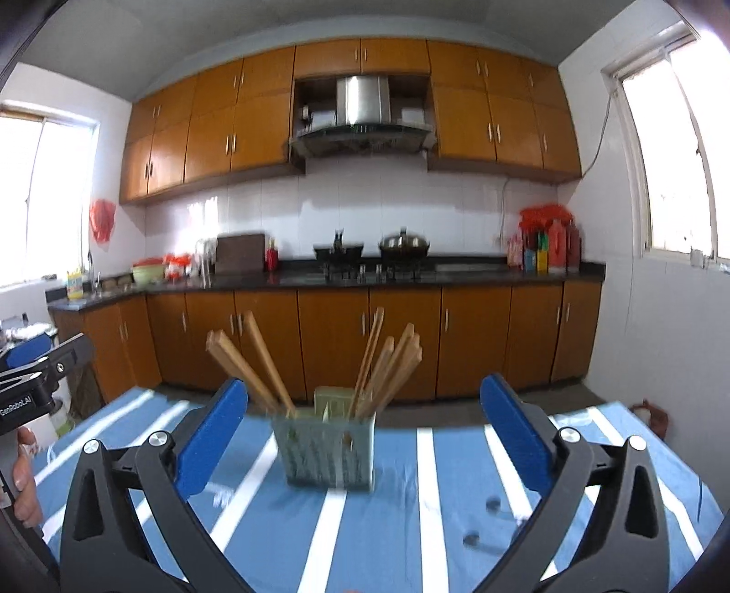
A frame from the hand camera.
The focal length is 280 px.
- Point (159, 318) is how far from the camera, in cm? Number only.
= 152.5
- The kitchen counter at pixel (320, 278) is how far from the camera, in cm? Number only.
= 156.7
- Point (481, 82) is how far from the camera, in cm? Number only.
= 135.5
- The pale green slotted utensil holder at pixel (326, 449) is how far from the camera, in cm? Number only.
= 31.1
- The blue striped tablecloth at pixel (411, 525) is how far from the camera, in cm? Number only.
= 26.7
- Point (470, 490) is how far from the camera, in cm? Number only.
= 31.6
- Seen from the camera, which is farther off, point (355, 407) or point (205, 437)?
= point (355, 407)
